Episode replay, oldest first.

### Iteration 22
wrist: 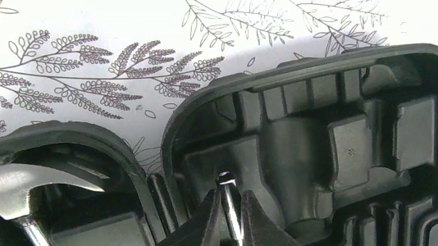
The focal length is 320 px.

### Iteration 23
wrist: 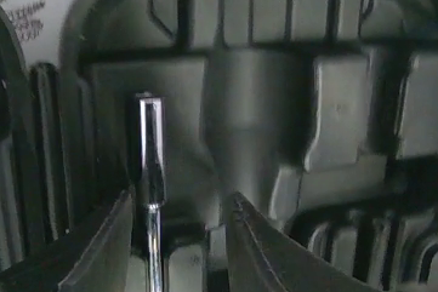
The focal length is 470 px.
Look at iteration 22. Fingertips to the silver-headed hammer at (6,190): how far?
9.2cm
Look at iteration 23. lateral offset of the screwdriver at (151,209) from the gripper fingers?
0.7cm to the left
